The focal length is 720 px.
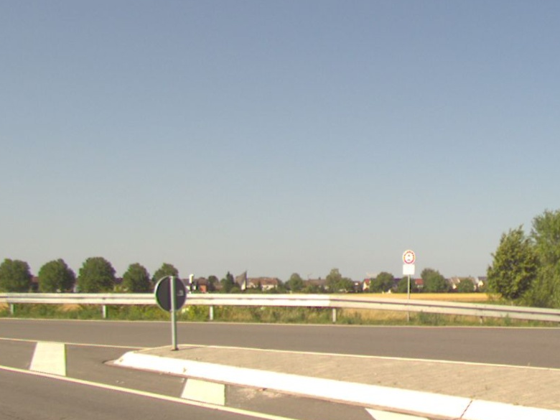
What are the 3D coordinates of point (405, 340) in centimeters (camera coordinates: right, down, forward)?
(260, 262, 1450)

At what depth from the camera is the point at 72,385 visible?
9966 mm

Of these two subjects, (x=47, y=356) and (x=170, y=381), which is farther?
(x=47, y=356)

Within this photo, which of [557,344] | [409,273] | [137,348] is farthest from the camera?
[409,273]

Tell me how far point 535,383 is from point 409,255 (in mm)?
24410

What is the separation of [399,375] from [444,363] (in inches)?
46.5

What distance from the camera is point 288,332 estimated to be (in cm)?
1723

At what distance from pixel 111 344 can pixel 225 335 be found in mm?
2674

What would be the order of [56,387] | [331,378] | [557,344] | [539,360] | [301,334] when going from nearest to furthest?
[331,378] < [56,387] < [539,360] < [557,344] < [301,334]

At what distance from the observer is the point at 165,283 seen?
1232cm

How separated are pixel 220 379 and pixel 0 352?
6.16 meters

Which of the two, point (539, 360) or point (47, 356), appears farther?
point (47, 356)

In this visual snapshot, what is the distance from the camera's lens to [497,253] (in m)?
33.4

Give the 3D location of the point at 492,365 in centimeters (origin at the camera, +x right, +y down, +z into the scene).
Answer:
(327, 231, 1054)

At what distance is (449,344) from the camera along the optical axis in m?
13.5

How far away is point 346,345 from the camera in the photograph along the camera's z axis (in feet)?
45.0

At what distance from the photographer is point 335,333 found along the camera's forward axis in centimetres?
1658

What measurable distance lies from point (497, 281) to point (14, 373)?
86.6 ft

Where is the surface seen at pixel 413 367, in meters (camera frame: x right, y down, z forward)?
(1.81, 2.07, 9.46)

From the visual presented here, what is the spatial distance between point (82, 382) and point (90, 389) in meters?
0.61

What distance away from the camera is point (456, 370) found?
29.2ft

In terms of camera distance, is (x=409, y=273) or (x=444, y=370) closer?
(x=444, y=370)

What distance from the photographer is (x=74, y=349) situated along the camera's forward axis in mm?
14585
